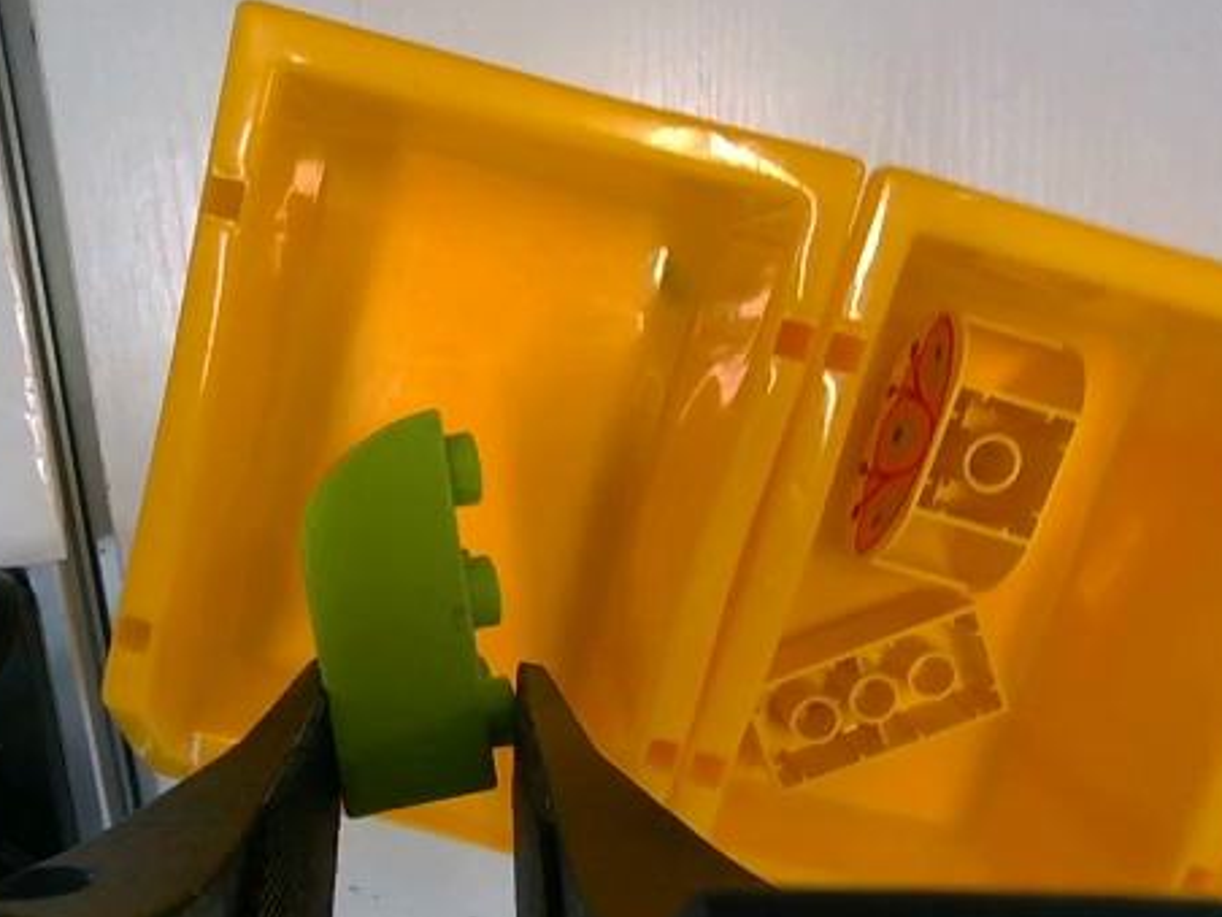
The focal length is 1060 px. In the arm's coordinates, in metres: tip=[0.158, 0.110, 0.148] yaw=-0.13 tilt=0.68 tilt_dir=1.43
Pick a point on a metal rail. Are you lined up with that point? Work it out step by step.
Metal rail: at (47, 307)
Where the gripper would land, going straight down: (432, 681)
Offset right in the image ~ -0.108 m
Offset up in the image ~ 0.056 m
Image right, in the arm's axes = (cos(yaw), sin(yaw)) = (cos(-0.13), sin(-0.13)) = (0.992, -0.130)
Image up, in the arm's axes = (-sin(yaw), cos(yaw)) = (0.130, 0.992)
Move = offset right * image right + offset up * image up = -0.108 * (0.992, -0.130) + 0.056 * (0.130, 0.992) = (-0.100, 0.070) m
Goal = tip + move = (0.158, 0.110) + (-0.100, 0.070) = (0.058, 0.180) m
Distance to move = sqrt((-0.100)**2 + 0.070**2) = 0.122 m
Lined up (within 0.02 m)? 0.122 >= 0.02, so no
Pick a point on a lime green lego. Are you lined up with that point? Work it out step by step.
Lime green lego: at (404, 609)
Where the gripper would land, going straight down: (432, 681)
Offset right in the image ~ -0.002 m
Offset up in the image ~ 0.016 m
Image right, in the arm's axes = (cos(yaw), sin(yaw)) = (cos(-0.13), sin(-0.13)) = (0.992, -0.130)
Image up, in the arm's axes = (-sin(yaw), cos(yaw)) = (0.130, 0.992)
Move = offset right * image right + offset up * image up = -0.002 * (0.992, -0.130) + 0.016 * (0.130, 0.992) = (0.000, 0.016) m
Goal = tip + move = (0.158, 0.110) + (0.000, 0.016) = (0.158, 0.126) m
Distance to move = sqrt(0.000**2 + 0.016**2) = 0.016 m
Lined up (within 0.02 m)? 0.016 < 0.02, so yes
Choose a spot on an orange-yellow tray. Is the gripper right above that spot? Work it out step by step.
Orange-yellow tray: at (506, 123)
Where the gripper would land, going straight down: (432, 681)
Offset right in the image ~ 0.012 m
Offset up in the image ~ 0.087 m
Image right, in the arm's axes = (cos(yaw), sin(yaw)) = (cos(-0.13), sin(-0.13)) = (0.992, -0.130)
Image up, in the arm's axes = (-sin(yaw), cos(yaw)) = (0.130, 0.992)
Move = offset right * image right + offset up * image up = 0.012 * (0.992, -0.130) + 0.087 * (0.130, 0.992) = (0.023, 0.085) m
Goal = tip + move = (0.158, 0.110) + (0.023, 0.085) = (0.181, 0.195) m
Distance to move = sqrt(0.023**2 + 0.085**2) = 0.088 m
Lined up (within 0.02 m)? 0.088 >= 0.02, so no
